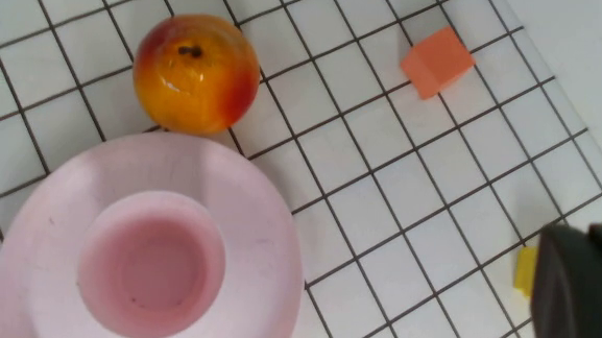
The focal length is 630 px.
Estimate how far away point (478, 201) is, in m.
0.50
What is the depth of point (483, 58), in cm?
53.2
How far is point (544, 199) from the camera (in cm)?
50.6
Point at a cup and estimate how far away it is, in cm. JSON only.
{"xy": [152, 263], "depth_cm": 41.2}
